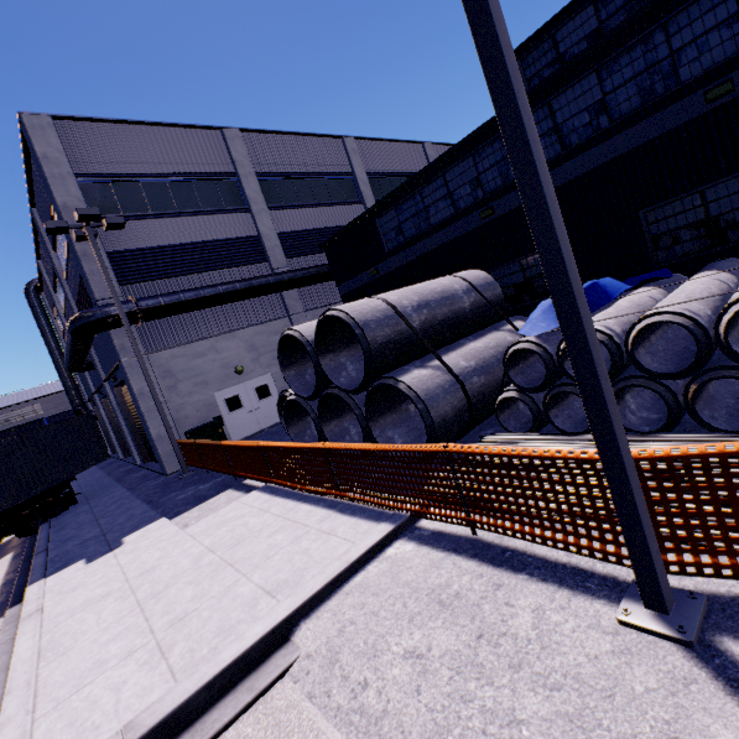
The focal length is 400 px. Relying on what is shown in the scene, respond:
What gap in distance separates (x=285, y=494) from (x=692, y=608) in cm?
733

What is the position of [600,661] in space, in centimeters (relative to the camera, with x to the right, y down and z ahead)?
(179, 225, 305)

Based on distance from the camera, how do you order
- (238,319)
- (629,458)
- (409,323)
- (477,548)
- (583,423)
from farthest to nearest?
1. (238,319)
2. (409,323)
3. (583,423)
4. (477,548)
5. (629,458)

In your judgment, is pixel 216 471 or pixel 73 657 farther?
pixel 216 471

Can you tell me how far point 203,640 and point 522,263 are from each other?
41.1ft

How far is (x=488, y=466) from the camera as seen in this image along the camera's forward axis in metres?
4.65

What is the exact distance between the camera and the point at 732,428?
539 cm

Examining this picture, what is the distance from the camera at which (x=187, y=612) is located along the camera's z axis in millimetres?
5550

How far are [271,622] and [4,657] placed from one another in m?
5.35

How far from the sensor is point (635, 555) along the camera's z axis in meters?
3.17

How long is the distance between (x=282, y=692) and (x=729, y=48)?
13.6 meters

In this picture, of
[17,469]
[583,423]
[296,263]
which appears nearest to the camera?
[583,423]

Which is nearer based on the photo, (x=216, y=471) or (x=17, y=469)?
(x=216, y=471)

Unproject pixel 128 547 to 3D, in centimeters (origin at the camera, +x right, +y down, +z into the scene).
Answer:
(-542, 400, 907)

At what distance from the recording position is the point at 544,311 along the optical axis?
25.1 feet

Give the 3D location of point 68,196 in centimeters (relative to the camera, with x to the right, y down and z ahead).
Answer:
(-1187, -688, 1580)

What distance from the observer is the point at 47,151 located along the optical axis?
51.1 ft

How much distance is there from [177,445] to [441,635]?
1404cm

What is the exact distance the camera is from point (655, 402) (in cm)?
701

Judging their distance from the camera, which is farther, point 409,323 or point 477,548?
point 409,323

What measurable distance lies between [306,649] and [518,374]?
5796mm

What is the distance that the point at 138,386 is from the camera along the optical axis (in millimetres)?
16390

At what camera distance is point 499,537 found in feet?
16.3
